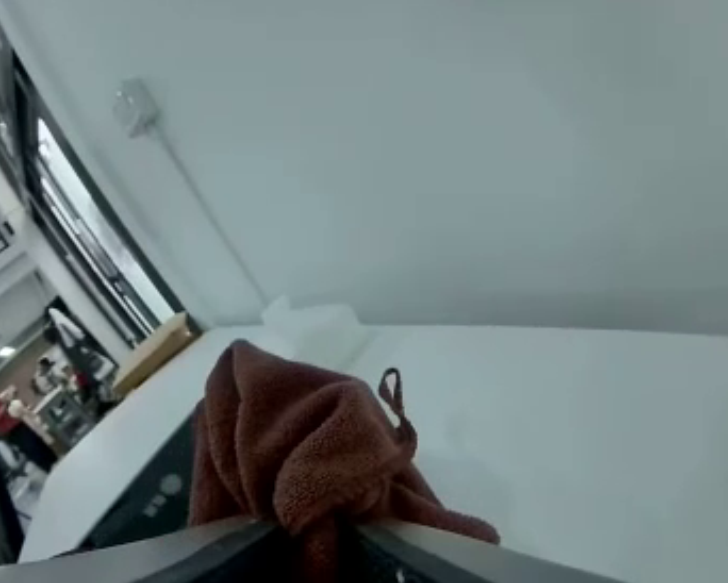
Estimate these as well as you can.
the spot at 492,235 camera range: 0.331 m.
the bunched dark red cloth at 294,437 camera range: 0.097 m.
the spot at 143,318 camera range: 2.089 m.
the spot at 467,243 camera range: 0.351 m.
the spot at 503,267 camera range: 0.342 m.
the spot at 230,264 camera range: 0.621 m.
